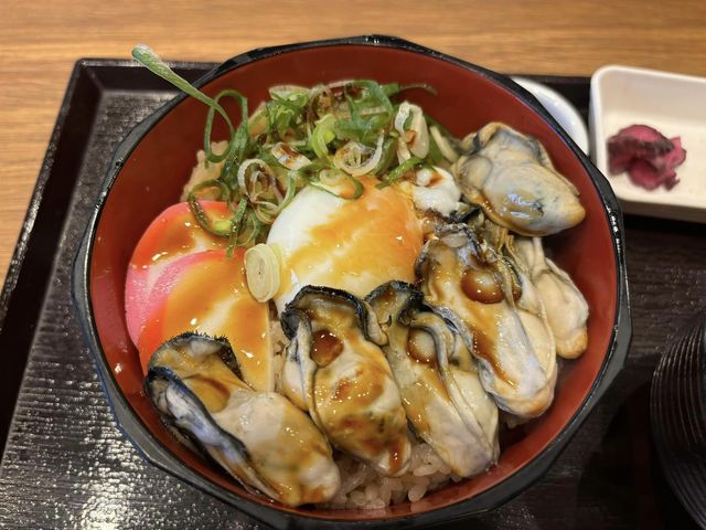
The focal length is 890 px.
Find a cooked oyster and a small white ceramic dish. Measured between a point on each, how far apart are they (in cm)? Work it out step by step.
Cooked oyster: at (436, 381), depth ≈ 21.7 cm
Small white ceramic dish: at (558, 110), depth ≈ 31.2 cm
Difference in the image plane ≈ 9.7 cm
Depth difference = 31.2 − 21.7 = 9.5 cm
Distance = √(difference in the image plane² + depth difference²) = √(9.7² + 9.5²) = 13.6 cm
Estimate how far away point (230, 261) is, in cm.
25.0
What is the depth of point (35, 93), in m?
0.344
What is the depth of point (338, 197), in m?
0.254
